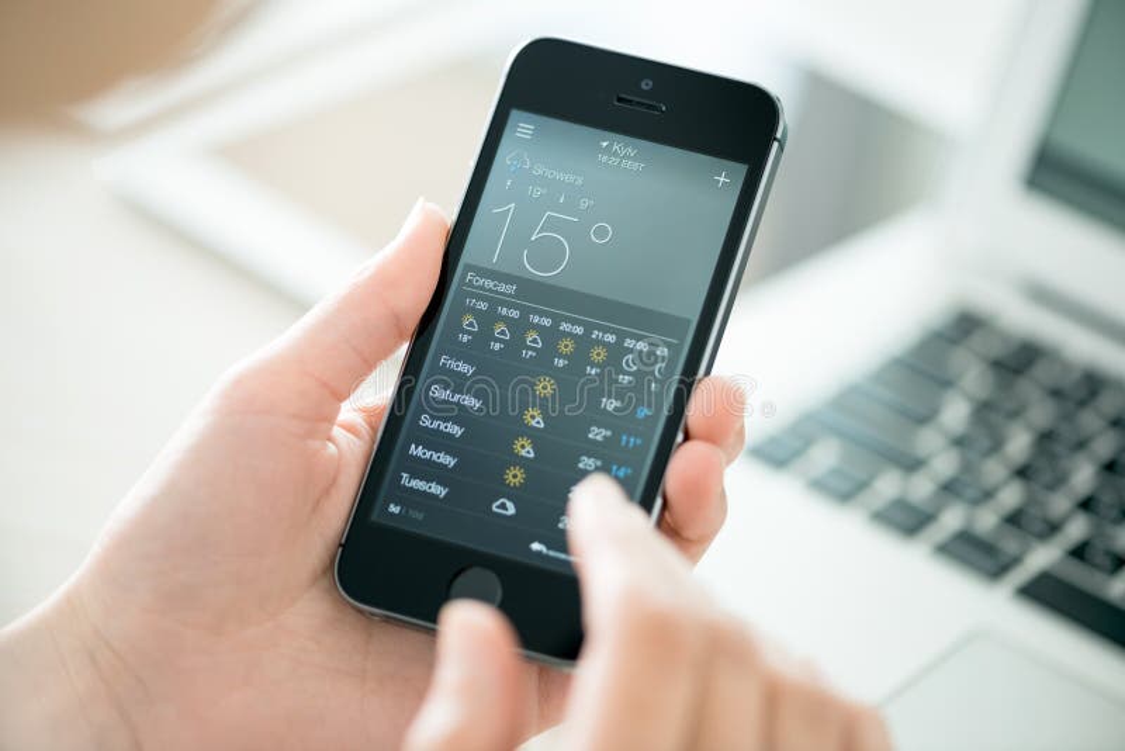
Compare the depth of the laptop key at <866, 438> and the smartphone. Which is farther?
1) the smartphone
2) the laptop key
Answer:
2
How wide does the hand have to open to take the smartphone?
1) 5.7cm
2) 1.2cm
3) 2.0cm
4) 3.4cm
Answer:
1
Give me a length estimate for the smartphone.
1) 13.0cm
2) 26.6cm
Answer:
1
